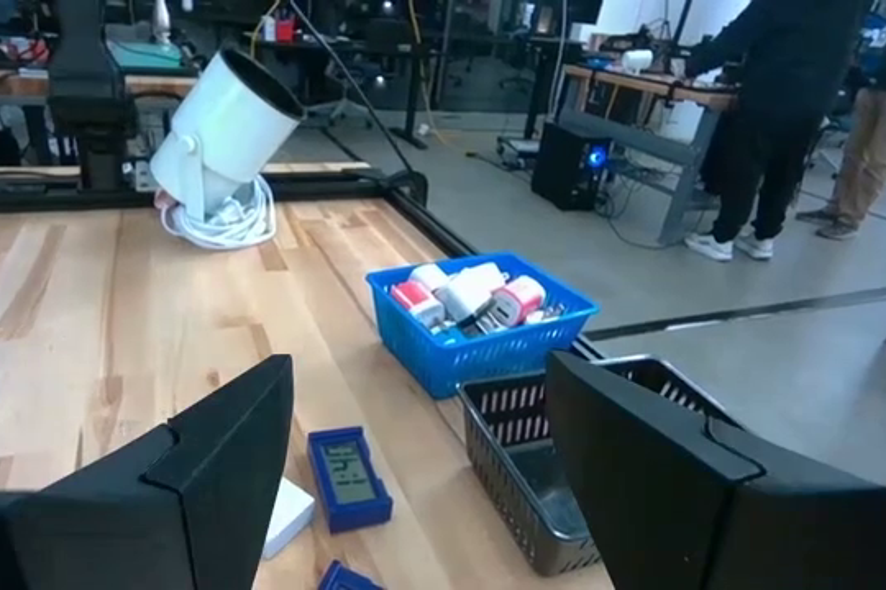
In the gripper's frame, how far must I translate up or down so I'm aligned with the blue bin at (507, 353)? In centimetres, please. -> Move the gripper 12 centimetres down.
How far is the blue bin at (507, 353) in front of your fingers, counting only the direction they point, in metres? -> 0.25 metres along the approach axis.
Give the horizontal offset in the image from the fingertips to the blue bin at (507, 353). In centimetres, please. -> 8 centimetres to the right.
